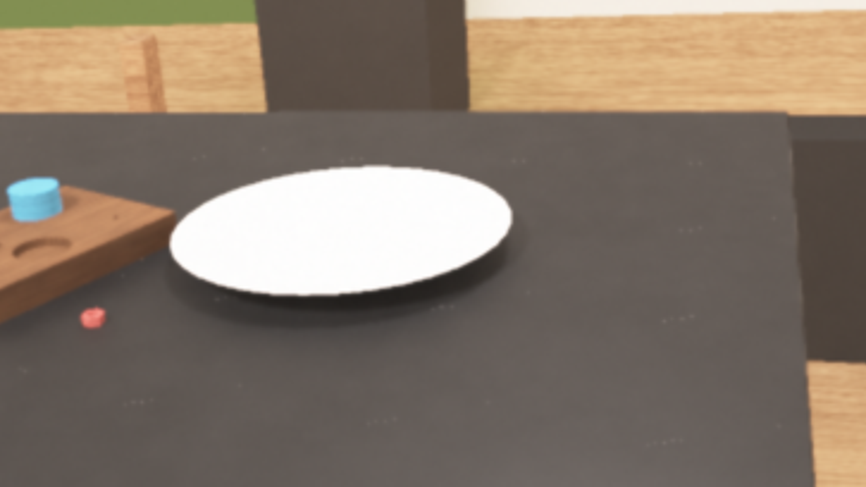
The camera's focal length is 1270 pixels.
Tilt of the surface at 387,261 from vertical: 88 deg
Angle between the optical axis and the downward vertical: 68 deg
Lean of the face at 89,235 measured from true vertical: 88 deg
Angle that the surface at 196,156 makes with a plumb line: 90 deg
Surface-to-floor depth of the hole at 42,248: 0.7 centimetres
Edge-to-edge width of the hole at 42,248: 4.5 centimetres
